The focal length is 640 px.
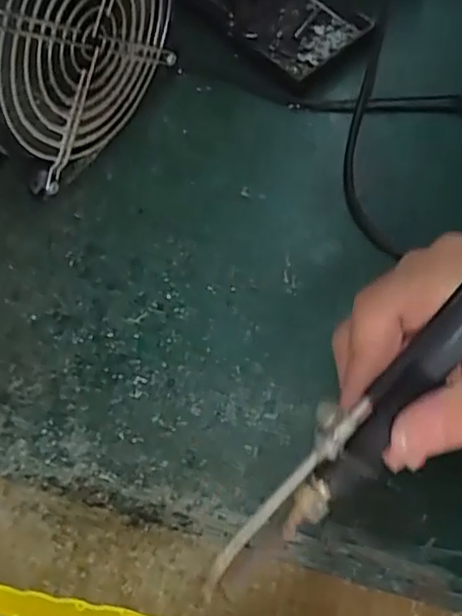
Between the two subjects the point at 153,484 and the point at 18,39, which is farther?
the point at 153,484

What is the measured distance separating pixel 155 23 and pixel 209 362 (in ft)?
0.633

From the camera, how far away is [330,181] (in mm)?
384

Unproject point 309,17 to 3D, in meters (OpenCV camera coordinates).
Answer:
(0.051, -0.188, 0.418)

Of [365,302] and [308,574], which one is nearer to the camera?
[365,302]

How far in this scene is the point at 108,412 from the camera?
1.070ft

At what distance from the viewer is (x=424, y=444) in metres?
0.218

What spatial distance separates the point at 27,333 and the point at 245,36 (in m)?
0.233

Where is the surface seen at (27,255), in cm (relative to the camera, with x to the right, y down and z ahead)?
(-11.5, -3.0, 35.8)

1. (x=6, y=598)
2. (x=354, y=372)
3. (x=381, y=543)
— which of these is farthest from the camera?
(x=381, y=543)

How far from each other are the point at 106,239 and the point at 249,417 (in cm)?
13.0

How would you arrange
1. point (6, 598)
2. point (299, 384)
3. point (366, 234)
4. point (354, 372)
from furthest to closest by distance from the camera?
point (366, 234) > point (299, 384) > point (6, 598) > point (354, 372)

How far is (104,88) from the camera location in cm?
35.2

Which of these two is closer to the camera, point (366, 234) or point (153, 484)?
point (153, 484)

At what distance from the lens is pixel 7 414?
0.323 m

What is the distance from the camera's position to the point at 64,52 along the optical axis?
0.311m

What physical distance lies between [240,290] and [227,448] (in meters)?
0.088

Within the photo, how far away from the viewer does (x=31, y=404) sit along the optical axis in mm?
326

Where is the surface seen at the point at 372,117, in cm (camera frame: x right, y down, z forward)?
(8.9, -12.0, 40.7)

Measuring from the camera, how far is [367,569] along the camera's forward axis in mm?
294

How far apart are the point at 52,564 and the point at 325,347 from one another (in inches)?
6.62

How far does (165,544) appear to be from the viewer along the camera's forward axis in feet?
0.964

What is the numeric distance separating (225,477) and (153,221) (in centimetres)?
15.1
